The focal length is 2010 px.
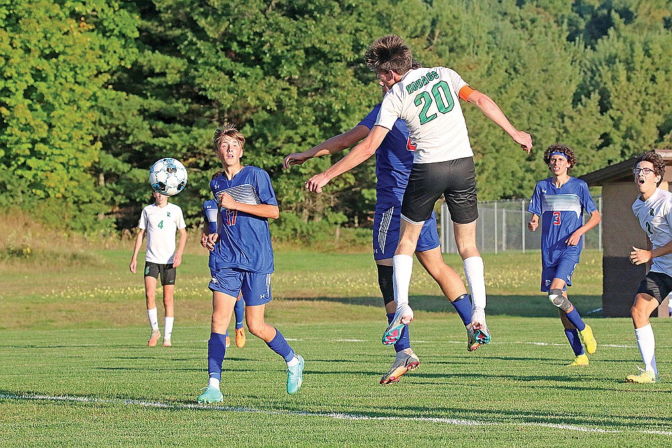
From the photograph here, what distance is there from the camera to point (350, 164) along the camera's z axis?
14.7 m

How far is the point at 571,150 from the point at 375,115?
6305 mm

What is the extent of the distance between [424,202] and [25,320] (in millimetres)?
31068

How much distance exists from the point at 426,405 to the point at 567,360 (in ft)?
25.7

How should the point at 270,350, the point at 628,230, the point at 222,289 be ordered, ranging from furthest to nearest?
the point at 628,230, the point at 270,350, the point at 222,289

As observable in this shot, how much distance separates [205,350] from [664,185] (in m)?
7.24

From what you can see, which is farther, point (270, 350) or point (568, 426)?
point (270, 350)

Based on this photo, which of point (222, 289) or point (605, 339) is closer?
point (222, 289)

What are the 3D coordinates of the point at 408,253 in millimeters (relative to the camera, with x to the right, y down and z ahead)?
(592, 242, 16437)

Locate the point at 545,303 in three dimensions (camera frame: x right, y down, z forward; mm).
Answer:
(5737, 2173, 55000)

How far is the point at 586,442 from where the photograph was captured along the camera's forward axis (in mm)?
11977

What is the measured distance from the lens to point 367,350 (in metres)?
26.8

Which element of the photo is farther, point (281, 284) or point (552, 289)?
point (281, 284)

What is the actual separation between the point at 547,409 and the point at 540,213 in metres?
9.00

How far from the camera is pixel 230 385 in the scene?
1830 centimetres

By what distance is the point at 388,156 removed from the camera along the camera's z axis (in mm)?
17922

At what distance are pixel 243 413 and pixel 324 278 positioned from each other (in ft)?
185

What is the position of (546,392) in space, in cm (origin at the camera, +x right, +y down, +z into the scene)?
(175, 141, 1677)

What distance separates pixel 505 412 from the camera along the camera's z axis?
571 inches

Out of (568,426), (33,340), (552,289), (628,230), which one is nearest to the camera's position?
(568,426)

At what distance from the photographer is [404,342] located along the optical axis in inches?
685

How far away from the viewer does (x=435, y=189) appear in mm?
15594

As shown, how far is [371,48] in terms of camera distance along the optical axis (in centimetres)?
1617
